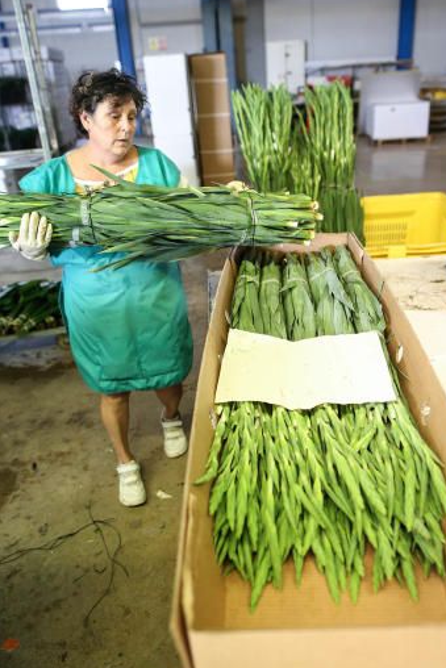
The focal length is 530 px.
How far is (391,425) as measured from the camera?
1214mm

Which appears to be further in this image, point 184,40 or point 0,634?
point 184,40

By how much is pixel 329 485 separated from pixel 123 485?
1.46 m

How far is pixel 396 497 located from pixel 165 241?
0.98 meters

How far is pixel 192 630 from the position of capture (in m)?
0.67

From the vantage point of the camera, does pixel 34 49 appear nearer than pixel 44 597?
No

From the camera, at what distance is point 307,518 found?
1.05 m

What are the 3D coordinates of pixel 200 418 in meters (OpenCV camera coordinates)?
(-0.05, 0.17, 1.10)

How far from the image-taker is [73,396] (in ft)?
10.6

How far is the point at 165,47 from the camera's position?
1136cm

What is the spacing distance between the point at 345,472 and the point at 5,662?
56.3 inches

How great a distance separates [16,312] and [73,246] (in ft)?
7.39

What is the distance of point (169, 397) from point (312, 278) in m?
0.98

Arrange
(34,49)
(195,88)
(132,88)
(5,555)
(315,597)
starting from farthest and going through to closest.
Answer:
(195,88) → (34,49) → (5,555) → (132,88) → (315,597)

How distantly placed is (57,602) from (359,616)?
55.5 inches

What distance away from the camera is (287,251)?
2.10 metres

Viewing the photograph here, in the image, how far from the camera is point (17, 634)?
188 cm

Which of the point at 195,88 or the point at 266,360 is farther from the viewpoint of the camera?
the point at 195,88

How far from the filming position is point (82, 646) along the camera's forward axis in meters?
1.81

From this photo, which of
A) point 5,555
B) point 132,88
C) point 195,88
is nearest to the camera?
point 132,88

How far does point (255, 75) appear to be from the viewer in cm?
1219

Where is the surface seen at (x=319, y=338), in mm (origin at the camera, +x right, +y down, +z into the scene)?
(261, 12, 1434)

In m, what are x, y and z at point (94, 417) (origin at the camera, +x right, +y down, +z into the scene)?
(-0.71, 0.46, 3.00)
